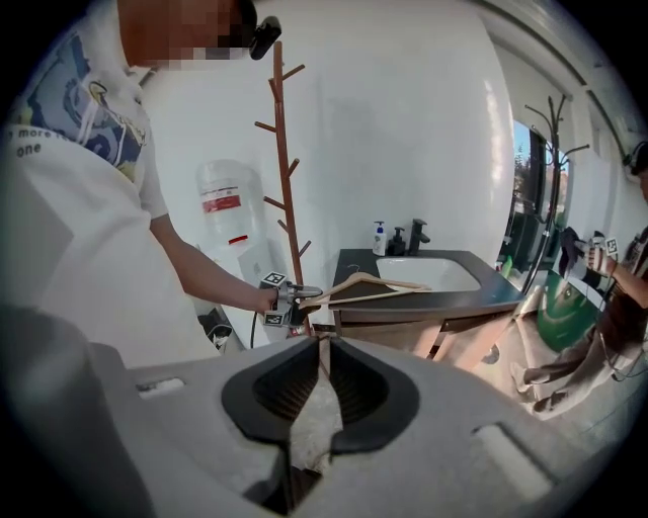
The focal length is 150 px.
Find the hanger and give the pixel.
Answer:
(367, 289)

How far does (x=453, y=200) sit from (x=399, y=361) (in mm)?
949

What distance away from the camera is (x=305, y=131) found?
62.7 centimetres

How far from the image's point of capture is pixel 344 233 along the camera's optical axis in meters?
0.841

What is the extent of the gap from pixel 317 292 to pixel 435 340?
477 millimetres

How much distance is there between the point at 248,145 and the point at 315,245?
0.711m

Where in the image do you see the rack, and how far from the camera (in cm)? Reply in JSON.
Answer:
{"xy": [282, 181], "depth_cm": 50.6}

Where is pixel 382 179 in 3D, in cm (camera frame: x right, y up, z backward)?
(28.1, 40.5, -68.3)

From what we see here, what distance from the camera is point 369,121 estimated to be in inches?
22.26

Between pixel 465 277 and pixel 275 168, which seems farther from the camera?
pixel 275 168

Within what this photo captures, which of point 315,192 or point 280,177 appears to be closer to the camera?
point 280,177

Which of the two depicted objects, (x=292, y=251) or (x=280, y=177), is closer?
(x=280, y=177)

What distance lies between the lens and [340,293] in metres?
0.506

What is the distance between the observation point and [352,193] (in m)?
0.740

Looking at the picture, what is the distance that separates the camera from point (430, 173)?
0.619 metres

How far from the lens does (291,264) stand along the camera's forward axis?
0.996 metres

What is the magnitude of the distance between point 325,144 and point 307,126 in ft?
0.436

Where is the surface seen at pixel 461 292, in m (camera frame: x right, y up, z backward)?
(0.488, -0.115, -0.439)

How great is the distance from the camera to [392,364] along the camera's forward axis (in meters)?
0.065
